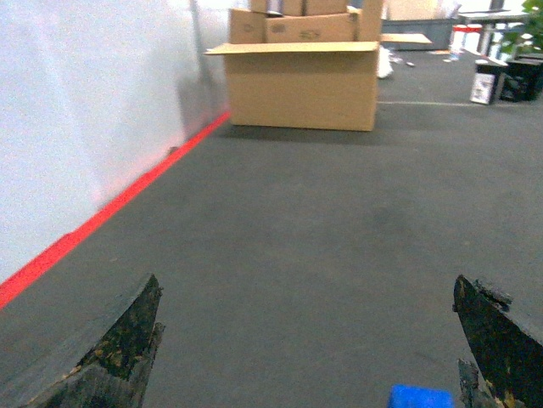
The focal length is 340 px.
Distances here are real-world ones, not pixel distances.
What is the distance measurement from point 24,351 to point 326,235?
447 mm

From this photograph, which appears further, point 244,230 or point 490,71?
point 490,71

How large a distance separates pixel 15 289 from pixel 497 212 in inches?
32.09

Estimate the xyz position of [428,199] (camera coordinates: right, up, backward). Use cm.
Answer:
(29.5, 2.7, -67.8)

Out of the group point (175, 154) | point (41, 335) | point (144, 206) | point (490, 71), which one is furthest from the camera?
point (490, 71)

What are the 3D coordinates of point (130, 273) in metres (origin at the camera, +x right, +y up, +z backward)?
(-0.230, -0.093, -0.529)

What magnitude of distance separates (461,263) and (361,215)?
0.617 feet

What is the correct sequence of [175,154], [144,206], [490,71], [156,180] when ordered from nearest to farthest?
[144,206], [156,180], [175,154], [490,71]

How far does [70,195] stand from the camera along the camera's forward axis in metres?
0.643

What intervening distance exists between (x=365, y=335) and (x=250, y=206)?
35.8 cm

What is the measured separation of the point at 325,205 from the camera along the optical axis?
0.675m

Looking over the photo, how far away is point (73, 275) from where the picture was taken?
53.3cm

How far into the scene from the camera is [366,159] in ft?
2.817

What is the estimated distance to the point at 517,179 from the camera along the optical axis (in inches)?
29.01

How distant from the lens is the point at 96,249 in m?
0.589

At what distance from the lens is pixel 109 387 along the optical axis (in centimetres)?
7.1

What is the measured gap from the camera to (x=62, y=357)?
0.066 meters

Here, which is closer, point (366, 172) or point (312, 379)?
point (312, 379)

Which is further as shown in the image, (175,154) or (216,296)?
(175,154)

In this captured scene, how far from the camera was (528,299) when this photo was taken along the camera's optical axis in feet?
1.457

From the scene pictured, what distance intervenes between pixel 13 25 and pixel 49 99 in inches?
4.38

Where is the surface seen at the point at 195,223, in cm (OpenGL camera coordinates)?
(-15.6, -1.9, -64.4)

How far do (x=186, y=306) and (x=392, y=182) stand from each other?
0.506 meters
